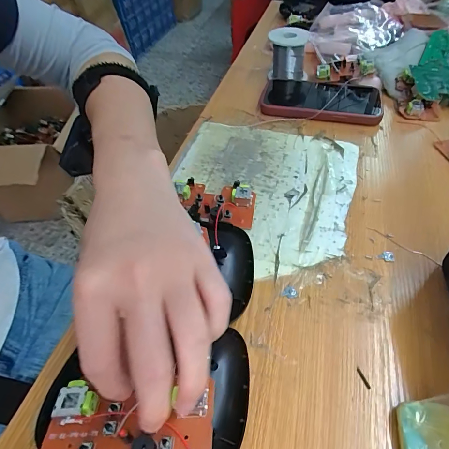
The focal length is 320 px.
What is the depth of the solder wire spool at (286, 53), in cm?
48.2
